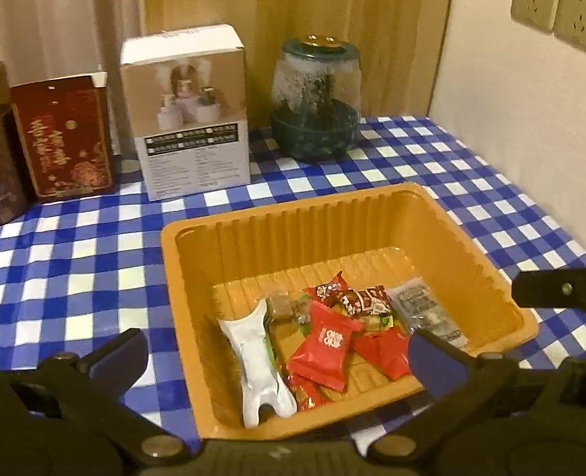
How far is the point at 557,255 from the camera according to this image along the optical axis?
0.44 m

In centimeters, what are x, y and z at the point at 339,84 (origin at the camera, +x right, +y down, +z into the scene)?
(6.0, -19.4, 47.5)

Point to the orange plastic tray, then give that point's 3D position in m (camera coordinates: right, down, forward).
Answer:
[470, 245], at (0.167, 0.007, 0.348)

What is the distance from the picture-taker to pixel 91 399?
7.0cm

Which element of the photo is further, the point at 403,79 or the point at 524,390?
the point at 403,79

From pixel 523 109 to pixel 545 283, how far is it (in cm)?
46.4

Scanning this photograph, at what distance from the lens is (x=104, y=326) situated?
0.33 metres

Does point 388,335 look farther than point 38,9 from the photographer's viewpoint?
No

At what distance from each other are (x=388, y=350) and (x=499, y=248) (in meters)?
0.23

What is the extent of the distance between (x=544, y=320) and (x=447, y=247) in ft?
0.47

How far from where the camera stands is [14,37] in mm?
965

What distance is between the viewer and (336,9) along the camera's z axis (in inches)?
20.74

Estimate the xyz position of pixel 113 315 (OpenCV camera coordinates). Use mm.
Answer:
(-167, 73, 341)

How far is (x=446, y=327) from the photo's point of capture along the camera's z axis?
326 mm

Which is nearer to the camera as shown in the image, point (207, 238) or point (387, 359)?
point (387, 359)

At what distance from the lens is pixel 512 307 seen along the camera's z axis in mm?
296

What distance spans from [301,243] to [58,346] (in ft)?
0.83

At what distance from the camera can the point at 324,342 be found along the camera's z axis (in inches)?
12.04
